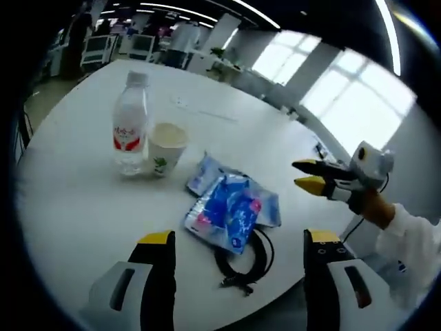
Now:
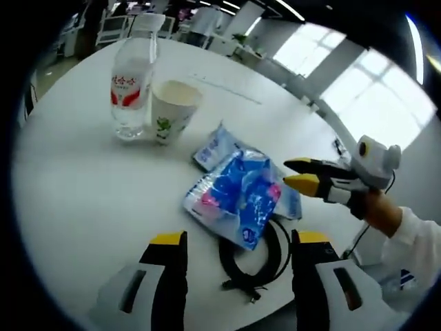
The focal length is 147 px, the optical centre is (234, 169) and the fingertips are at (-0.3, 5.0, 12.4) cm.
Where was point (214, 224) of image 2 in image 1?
[209, 237]
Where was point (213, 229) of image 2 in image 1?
[209, 241]
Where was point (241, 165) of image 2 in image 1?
[225, 187]
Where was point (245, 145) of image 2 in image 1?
[228, 169]
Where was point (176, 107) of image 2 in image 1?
[170, 149]
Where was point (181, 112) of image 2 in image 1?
[174, 152]
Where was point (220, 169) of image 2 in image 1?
[209, 193]
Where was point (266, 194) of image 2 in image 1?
[248, 209]
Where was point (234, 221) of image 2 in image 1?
[223, 234]
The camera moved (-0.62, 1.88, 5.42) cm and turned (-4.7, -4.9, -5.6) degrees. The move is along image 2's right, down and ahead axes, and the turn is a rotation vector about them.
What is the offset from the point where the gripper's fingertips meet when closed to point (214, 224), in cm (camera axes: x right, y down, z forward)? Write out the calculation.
In image 1: (209, 237)
Lens distortion: small
Corrected for the turn = (209, 237) rotated by (4.7, 4.9, 5.6) degrees = (217, 220)
Disparity in y = 220 - 224 = -4 px, too small to triangulate
Depth ~ 15.0 cm
Right of the camera ~ -2.2 cm
Down from the camera ~ 5.9 cm
Offset = (right, down, depth) - fingertips = (-2.2, 5.9, 15.0) - (-0.3, 5.0, 12.4) = (-1.9, 0.9, 2.6) cm
Between the fingers? no
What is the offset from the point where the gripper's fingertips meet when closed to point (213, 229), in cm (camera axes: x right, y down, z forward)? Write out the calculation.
In image 1: (209, 241)
Lens distortion: small
Corrected for the turn = (209, 241) rotated by (4.7, 4.9, 5.6) degrees = (216, 224)
Disparity in y = 224 - 229 = -5 px, too small to triangulate
Depth ~ 15.1 cm
Right of the camera ~ -2.3 cm
Down from the camera ~ 6.6 cm
Offset = (right, down, depth) - fingertips = (-2.3, 6.6, 15.1) - (-0.3, 5.0, 12.4) = (-2.0, 1.6, 2.7) cm
Between the fingers? no
